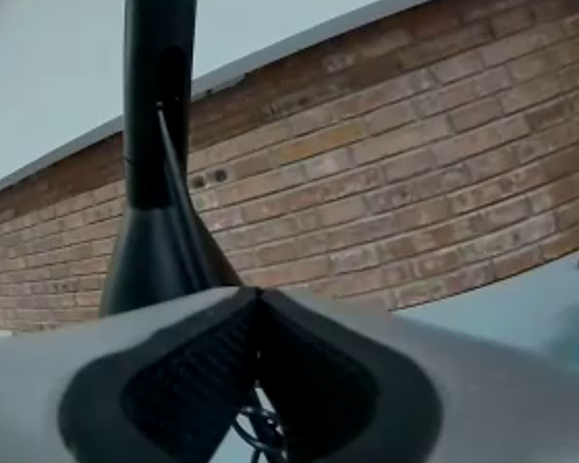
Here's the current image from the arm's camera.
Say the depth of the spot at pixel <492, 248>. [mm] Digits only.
679
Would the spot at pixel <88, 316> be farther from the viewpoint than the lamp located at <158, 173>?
Yes.
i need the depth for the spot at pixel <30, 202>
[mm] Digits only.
1050
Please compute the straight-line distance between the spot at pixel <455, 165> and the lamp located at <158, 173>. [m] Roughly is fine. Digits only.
0.66
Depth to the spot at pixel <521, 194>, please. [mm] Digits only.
635
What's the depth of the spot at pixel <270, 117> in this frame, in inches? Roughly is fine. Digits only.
29
